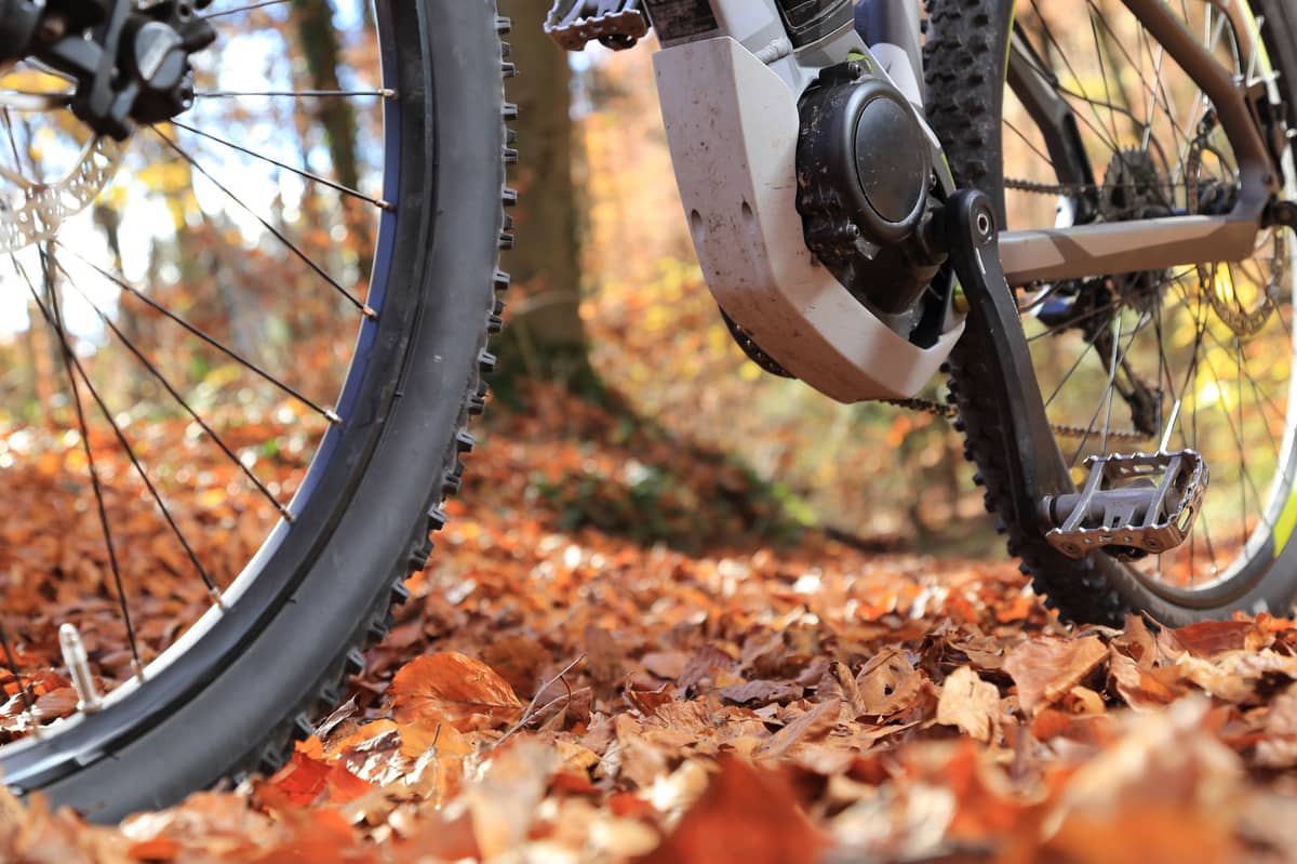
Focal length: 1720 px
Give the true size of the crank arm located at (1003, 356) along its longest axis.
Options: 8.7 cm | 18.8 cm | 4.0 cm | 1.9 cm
18.8 cm
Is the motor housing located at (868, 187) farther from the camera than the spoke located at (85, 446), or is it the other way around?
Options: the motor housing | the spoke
the motor housing
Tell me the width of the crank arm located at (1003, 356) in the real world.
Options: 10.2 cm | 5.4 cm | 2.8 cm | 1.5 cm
2.8 cm
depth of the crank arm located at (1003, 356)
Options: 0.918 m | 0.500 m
0.918 m
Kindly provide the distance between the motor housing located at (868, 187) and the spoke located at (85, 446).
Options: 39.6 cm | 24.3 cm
39.6 cm
